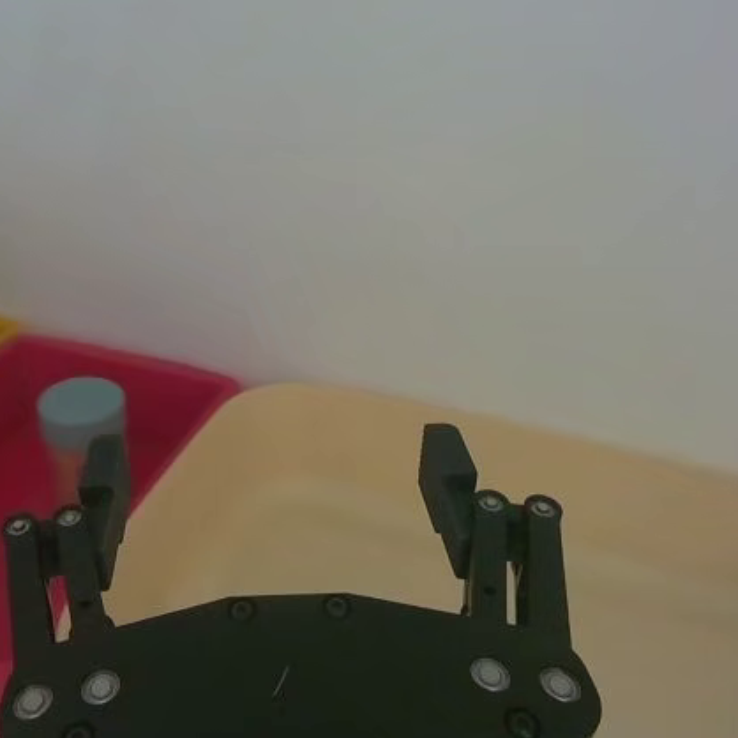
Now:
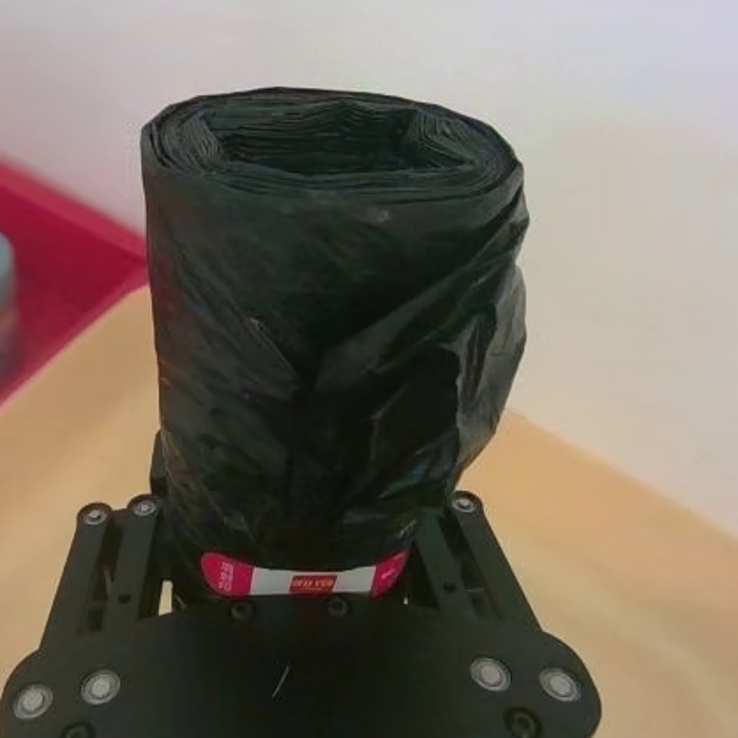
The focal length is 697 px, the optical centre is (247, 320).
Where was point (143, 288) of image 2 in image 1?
[232, 397]
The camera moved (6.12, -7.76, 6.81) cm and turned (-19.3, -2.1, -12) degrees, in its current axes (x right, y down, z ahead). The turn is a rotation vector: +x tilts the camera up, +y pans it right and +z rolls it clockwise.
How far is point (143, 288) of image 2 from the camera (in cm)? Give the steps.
In image 1: (232, 397)
Lens distortion: small
With the camera's turn undone = (232, 397) rotated by (19.3, 2.1, 12) degrees = (267, 159)
Parallax in y = 159 - 288 = -129 px
Pixels from centre = 159 - 320 = -161 px
Depth = (focal length · move down - pixels from centre · move ahead) / parallax = (697 · (-7.76) - (-161) · 6.81) / (-129) = (-5408.72 - (-1096.41)) / (-129) = -4312.31 / (-129) = 33.4 cm
